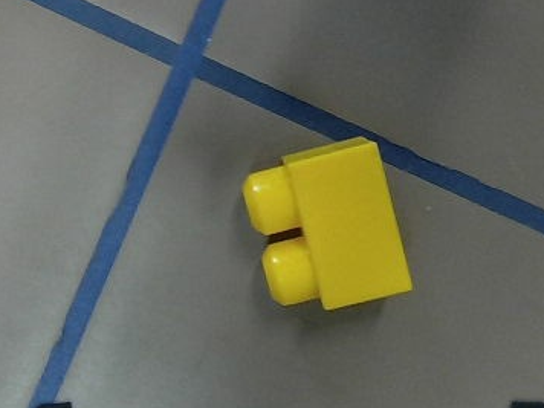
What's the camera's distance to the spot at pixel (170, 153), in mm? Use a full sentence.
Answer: The spot at pixel (170, 153) is at a depth of 311 mm.
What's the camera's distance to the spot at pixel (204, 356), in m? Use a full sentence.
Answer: The camera sees the spot at pixel (204, 356) at a depth of 0.325 m.
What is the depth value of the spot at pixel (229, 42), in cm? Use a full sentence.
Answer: The depth of the spot at pixel (229, 42) is 30.6 cm.
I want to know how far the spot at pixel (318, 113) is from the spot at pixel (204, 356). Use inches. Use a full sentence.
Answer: The vector from the spot at pixel (318, 113) to the spot at pixel (204, 356) has a length of 4.8 in.
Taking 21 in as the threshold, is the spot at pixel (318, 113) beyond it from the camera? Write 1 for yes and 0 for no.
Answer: 0
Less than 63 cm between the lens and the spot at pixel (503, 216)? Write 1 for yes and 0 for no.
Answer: 1
